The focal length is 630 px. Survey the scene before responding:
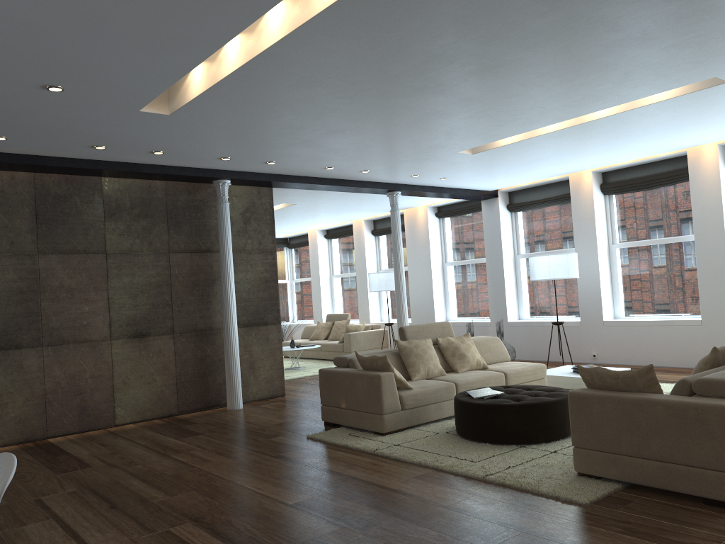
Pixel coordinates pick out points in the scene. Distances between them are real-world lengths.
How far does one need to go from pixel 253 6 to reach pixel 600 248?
7.65 metres

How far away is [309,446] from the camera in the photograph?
222 inches

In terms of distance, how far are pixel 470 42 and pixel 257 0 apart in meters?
1.55

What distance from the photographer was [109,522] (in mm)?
3979

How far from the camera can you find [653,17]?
4069mm

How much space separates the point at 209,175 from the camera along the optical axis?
303 inches

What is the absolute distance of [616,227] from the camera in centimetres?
987

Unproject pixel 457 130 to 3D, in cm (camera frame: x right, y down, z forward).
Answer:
(100, -150, 666)

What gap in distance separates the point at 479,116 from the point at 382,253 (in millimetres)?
8189

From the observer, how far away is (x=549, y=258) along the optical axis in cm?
900

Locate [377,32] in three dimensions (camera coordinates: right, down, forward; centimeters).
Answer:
(9, -153, 402)

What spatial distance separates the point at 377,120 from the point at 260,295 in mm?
3396

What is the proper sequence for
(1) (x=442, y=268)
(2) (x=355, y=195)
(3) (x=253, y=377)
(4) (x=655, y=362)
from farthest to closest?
(1) (x=442, y=268)
(2) (x=355, y=195)
(4) (x=655, y=362)
(3) (x=253, y=377)

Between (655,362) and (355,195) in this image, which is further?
(355,195)

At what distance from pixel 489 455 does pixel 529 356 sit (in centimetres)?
619

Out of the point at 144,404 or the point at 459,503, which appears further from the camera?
the point at 144,404

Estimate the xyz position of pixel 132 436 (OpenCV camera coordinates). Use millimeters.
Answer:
(-2420, 1734, 6615)

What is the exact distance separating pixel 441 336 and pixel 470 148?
7.48 feet

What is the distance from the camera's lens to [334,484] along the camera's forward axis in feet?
14.6

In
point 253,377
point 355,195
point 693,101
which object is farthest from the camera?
point 355,195

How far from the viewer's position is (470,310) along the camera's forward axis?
12212 mm

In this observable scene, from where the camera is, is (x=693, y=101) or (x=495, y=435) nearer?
(x=495, y=435)

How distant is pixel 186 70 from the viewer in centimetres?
445
